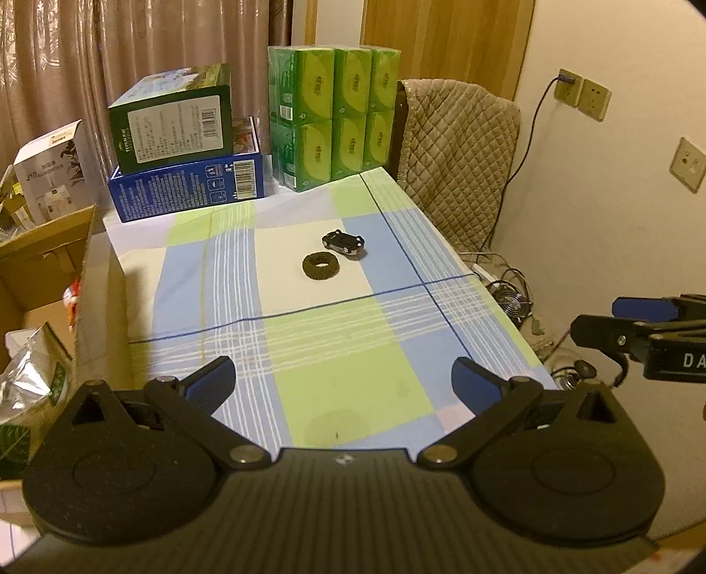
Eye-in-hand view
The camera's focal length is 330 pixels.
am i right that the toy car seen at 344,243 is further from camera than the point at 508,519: Yes
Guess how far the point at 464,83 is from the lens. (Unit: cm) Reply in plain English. By my estimate, the point at 464,83 is 68.5 cm from the camera.
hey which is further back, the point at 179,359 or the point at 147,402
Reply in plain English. As for the point at 179,359 and the point at 147,402, the farther away is the point at 179,359.
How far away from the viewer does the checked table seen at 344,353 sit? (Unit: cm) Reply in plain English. The z-distance from the camera to the checked table seen at 344,353 is 36.4 cm.
